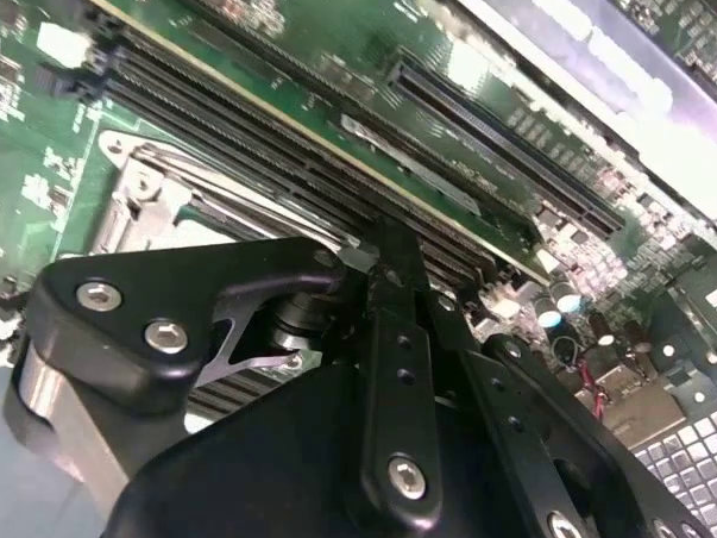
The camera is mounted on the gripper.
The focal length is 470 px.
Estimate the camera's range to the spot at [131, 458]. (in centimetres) roughly 6.4 cm
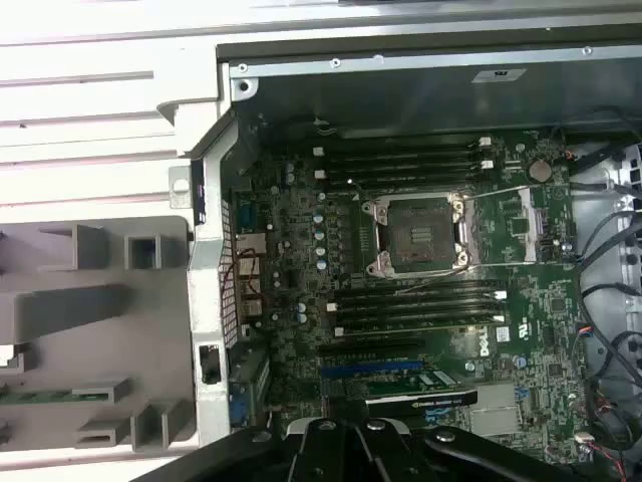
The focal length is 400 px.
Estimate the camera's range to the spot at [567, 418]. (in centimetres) roughly 35.8 cm
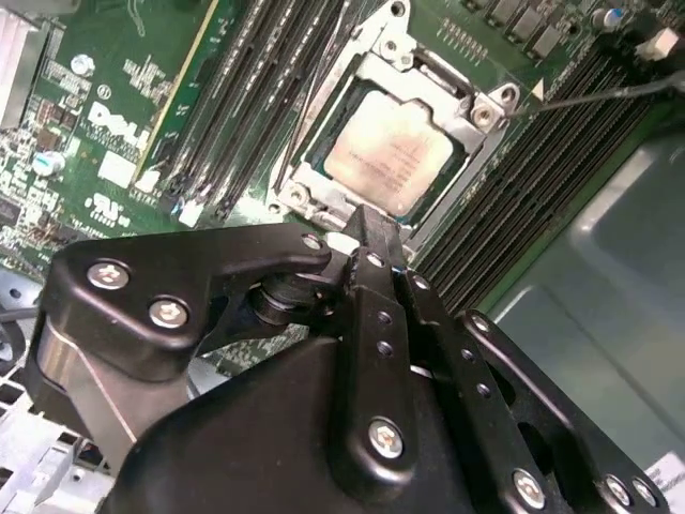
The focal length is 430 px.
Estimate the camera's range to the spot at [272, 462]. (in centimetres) roughly 6.0 cm
